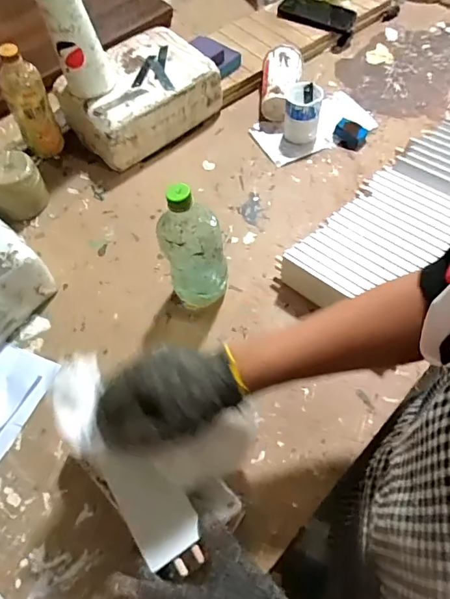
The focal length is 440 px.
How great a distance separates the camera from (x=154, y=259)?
736 mm

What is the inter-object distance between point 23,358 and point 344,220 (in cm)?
51.4

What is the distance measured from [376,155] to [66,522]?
0.78 m

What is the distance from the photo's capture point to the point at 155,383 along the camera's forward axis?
40.1 cm

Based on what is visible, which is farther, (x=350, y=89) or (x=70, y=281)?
(x=350, y=89)

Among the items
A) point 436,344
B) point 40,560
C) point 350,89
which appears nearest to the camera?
point 436,344

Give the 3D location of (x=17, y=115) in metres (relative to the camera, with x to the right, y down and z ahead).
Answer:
(-0.370, -0.329, 0.790)

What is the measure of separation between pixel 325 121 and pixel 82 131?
49.6 cm

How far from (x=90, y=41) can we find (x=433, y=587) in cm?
85.0

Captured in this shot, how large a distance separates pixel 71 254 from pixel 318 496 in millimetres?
523

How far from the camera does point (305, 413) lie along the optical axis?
57.2 centimetres

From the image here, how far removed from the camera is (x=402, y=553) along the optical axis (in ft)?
0.98

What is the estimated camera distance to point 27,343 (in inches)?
25.96

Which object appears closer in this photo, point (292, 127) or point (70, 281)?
point (70, 281)

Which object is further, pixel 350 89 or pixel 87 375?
pixel 350 89

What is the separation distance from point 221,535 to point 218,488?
5.0 cm

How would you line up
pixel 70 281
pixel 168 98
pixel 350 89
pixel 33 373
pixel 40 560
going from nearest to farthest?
pixel 40 560 → pixel 33 373 → pixel 70 281 → pixel 168 98 → pixel 350 89

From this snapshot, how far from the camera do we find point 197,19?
3.649 feet

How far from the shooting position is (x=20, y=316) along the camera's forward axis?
2.177ft

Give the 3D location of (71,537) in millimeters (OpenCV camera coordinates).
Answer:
(-178, 278, 515)

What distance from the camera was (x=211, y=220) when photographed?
1.856 ft

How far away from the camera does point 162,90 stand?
0.81m

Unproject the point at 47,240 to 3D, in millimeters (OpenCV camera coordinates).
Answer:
(-303, -102, 757)
